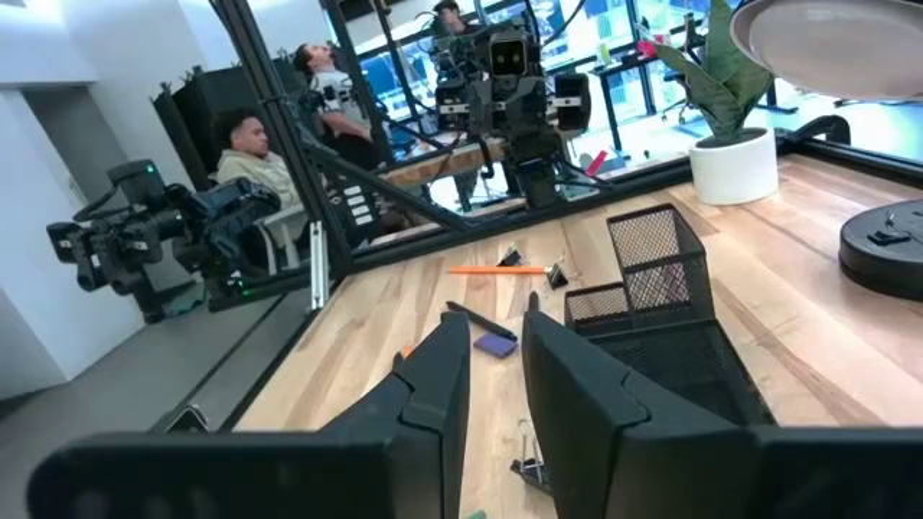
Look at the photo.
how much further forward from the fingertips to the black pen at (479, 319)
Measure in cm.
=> 35.3
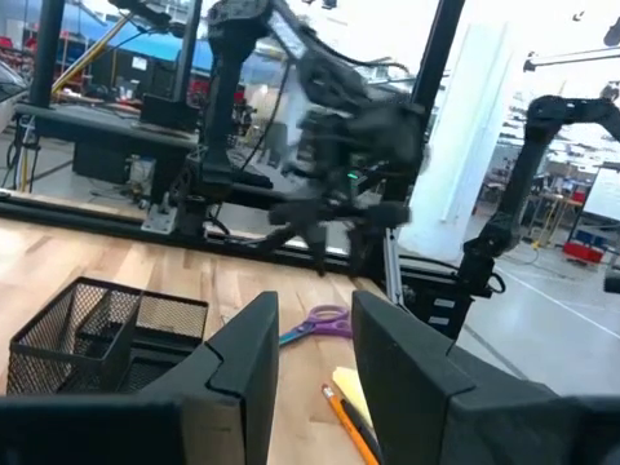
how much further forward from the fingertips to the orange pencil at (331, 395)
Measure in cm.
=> 19.5
